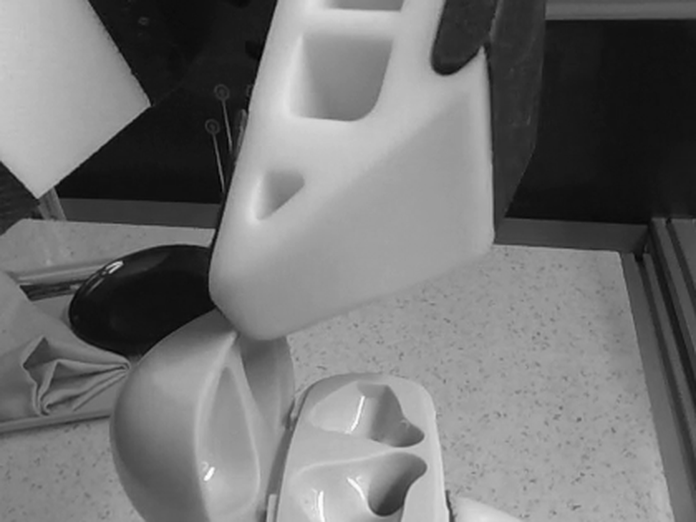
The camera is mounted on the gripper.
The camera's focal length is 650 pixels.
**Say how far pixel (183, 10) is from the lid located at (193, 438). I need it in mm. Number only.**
112

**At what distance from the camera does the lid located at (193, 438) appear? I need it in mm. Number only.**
62

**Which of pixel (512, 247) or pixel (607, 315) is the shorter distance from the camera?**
pixel (607, 315)

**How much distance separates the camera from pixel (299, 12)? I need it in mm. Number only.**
74

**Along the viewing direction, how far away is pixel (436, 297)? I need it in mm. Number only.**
587

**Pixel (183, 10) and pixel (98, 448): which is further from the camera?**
pixel (98, 448)

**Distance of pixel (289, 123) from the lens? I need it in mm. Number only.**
72

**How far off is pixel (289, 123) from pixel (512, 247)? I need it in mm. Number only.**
600

